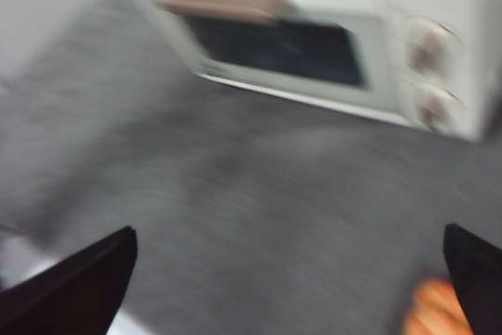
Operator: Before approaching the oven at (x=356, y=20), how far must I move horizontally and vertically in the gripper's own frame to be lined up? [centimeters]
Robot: Move the gripper 5cm to the right and 4cm up.
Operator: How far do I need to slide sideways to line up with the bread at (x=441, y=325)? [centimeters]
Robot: For the bread at (x=441, y=325): 11cm to the right.
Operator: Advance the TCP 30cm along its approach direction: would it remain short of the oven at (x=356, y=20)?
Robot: No.
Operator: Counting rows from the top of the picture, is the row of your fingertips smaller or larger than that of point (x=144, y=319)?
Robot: The row number is smaller for the fingertips.
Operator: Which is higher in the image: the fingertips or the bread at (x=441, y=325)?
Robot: The fingertips are higher in the image.
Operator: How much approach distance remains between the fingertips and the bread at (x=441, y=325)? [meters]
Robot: Looks like 0.13m.
